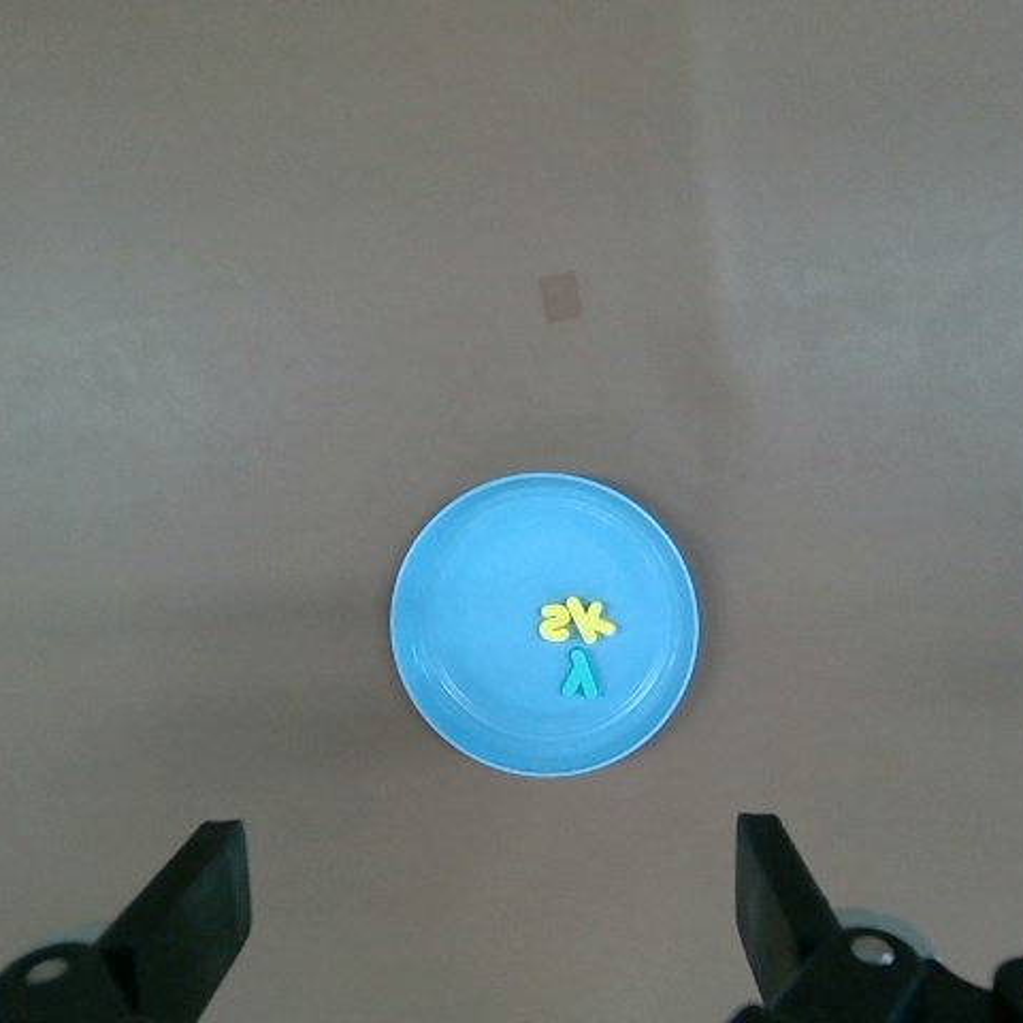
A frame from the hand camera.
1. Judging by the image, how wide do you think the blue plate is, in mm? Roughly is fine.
198 mm
